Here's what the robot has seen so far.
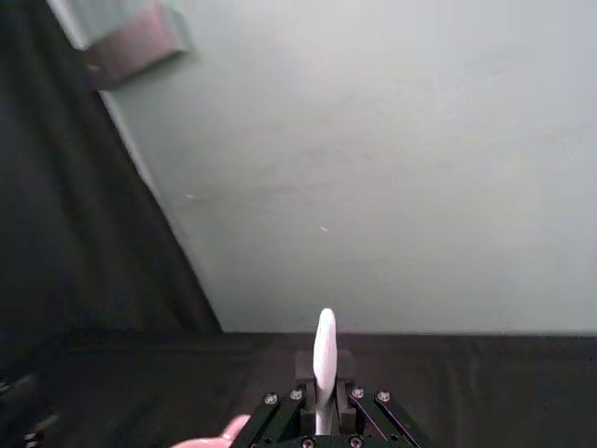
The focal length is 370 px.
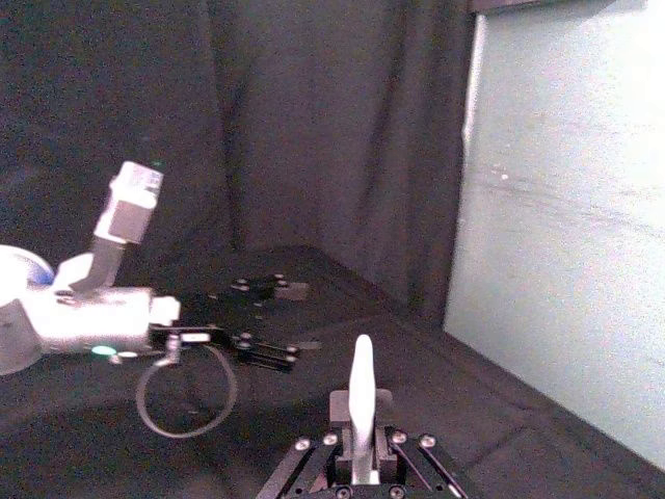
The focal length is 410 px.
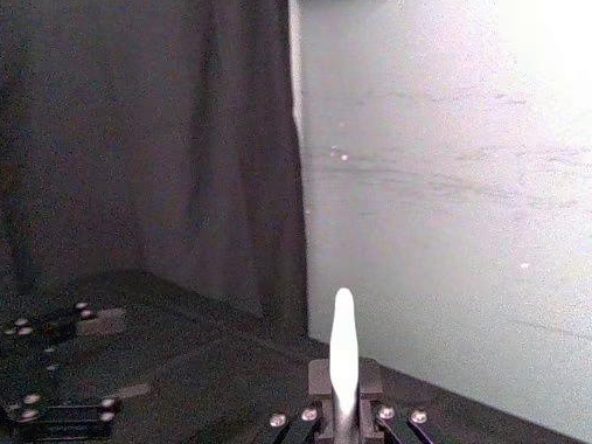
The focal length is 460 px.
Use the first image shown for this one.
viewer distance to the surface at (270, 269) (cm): 91.4
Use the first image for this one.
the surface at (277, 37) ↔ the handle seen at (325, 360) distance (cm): 65.9
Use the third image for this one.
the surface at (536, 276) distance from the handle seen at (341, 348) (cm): 60.7
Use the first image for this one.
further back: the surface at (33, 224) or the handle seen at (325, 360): surface at (33, 224)
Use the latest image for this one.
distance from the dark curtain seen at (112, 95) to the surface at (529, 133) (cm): 62.9
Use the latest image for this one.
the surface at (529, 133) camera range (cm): 62.2
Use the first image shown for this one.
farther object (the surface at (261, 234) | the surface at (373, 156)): surface at (261, 234)
